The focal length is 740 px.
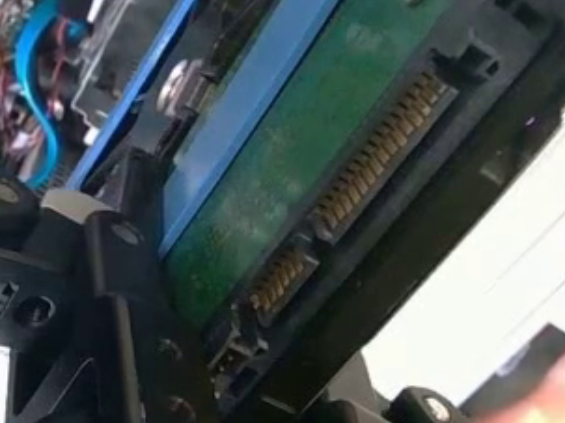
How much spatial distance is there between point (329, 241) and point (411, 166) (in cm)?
1.5

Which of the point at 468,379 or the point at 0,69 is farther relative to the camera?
the point at 468,379

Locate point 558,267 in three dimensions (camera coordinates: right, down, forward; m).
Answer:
(0.174, 0.036, 0.501)

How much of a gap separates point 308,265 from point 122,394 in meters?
0.03

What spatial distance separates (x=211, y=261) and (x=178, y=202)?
1.9 cm

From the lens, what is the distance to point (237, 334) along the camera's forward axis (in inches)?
4.17

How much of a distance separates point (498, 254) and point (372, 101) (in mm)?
408

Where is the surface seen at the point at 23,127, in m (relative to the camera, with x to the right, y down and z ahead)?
(-0.129, -0.042, 0.358)

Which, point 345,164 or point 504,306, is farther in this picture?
point 504,306

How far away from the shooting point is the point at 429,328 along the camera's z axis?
1.670ft

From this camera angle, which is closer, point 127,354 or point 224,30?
point 127,354

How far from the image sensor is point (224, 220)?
0.386ft

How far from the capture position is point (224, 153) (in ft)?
0.40

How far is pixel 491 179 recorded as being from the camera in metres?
0.10

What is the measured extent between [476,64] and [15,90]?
289 mm

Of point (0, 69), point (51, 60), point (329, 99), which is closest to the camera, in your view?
point (329, 99)

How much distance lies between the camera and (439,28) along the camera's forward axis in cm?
9.5

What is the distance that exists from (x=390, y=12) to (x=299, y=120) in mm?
20

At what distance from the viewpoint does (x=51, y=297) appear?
0.10 meters

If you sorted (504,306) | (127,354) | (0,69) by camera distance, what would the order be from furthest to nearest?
(504,306)
(0,69)
(127,354)

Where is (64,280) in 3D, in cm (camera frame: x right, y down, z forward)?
(-3.2, 1.0, 10.4)

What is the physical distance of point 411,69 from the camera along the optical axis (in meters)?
0.10

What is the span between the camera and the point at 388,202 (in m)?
0.10
